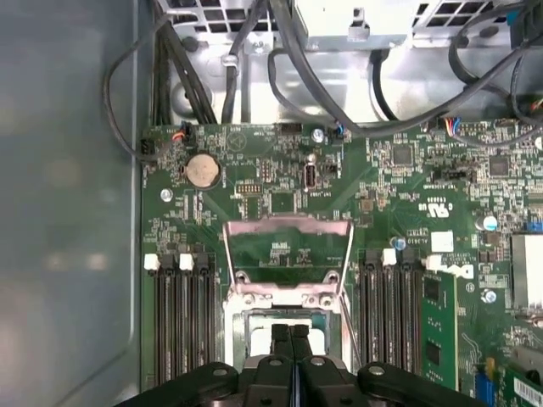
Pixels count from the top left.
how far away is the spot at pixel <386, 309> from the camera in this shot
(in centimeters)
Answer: About 19.9cm
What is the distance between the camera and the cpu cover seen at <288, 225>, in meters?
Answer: About 0.202m
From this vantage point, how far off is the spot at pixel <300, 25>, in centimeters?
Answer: About 13.2cm
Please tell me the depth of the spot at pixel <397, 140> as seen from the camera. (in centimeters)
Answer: About 20.6cm
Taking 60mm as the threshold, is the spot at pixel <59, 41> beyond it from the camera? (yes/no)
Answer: Yes
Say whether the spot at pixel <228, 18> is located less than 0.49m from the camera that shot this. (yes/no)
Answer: Yes
